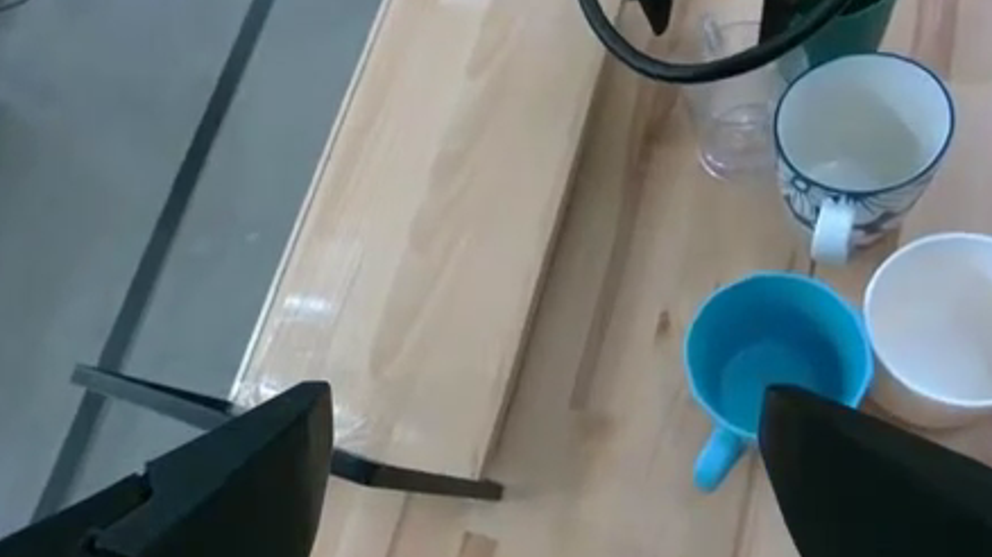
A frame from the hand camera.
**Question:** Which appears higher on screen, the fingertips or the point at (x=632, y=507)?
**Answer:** The fingertips

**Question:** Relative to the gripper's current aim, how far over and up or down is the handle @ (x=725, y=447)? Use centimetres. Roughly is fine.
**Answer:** Right 11 cm and down 15 cm

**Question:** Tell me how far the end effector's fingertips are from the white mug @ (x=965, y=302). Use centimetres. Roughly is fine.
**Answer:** Around 34 cm

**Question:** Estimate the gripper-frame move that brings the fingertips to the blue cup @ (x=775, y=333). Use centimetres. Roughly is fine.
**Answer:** Right 16 cm, down 12 cm and forward 30 cm

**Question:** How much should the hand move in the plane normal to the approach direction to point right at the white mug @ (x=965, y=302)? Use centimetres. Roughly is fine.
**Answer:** Right 23 cm and down 7 cm

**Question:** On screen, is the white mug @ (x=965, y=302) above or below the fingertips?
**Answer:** Above

